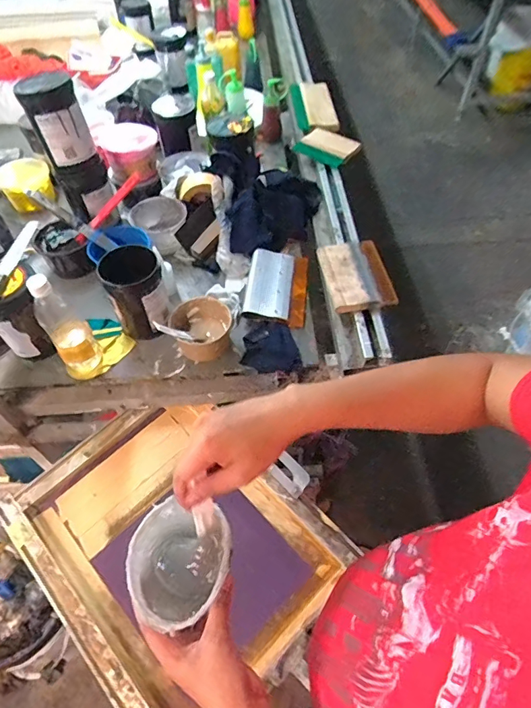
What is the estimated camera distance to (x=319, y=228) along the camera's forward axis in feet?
3.42

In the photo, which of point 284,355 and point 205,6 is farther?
point 205,6

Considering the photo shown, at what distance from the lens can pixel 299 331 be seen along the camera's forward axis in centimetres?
86.9

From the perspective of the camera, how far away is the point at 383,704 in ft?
1.03

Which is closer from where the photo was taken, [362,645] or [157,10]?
[362,645]

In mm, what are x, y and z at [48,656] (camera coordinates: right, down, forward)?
(-542, 756, 1112)

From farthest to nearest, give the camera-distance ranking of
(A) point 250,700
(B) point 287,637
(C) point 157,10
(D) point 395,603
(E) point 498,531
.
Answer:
(C) point 157,10, (B) point 287,637, (A) point 250,700, (D) point 395,603, (E) point 498,531

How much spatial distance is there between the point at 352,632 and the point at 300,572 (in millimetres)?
379

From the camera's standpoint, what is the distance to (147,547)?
0.50 meters

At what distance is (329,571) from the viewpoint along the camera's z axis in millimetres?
752

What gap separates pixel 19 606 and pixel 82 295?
75.8cm

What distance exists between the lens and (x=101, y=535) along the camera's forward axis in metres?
0.80

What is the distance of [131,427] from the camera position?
877mm

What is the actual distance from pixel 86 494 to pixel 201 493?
498 millimetres

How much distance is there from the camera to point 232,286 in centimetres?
94.2

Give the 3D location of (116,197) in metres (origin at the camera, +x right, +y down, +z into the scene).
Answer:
(-0.315, -0.329, 0.938)

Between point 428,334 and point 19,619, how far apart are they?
162.5 centimetres

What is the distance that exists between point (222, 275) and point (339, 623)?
702 millimetres

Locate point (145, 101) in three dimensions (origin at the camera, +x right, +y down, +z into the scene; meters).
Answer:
(-0.306, -0.642, 1.131)

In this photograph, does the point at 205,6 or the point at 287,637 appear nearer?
the point at 287,637

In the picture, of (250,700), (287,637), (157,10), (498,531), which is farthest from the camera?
(157,10)

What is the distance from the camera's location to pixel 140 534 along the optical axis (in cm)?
48.7

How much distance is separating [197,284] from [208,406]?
265 millimetres
